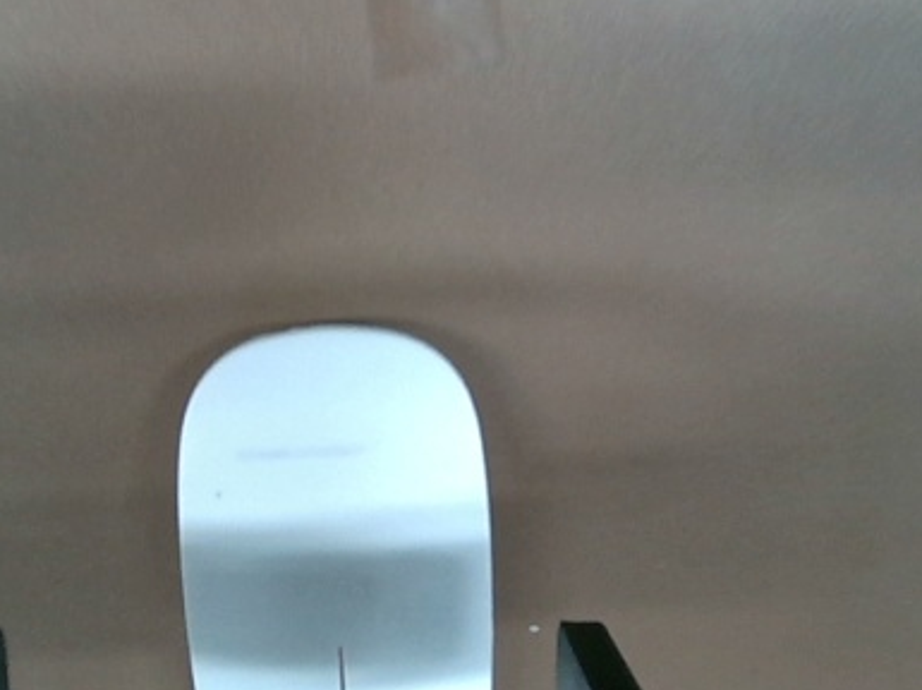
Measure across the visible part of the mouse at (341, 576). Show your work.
Physical span ≈ 5.9 cm
Endpoints: (182, 585), (490, 568)
Span in the image = sqrt((490 - 182)^2 + (585 - 568)^2) = 308 px
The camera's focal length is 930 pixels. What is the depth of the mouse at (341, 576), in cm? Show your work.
Depth = focal length * physical span / span in the image = 930 * 5.9 / 308 = 17.8 cm
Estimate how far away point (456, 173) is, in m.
0.172
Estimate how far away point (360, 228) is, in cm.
17.5
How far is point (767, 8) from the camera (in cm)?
16.6
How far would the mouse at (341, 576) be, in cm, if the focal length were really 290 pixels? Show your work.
Depth = focal length * physical span / span in the image = 290 * 5.9 / 308 = 5.6 cm
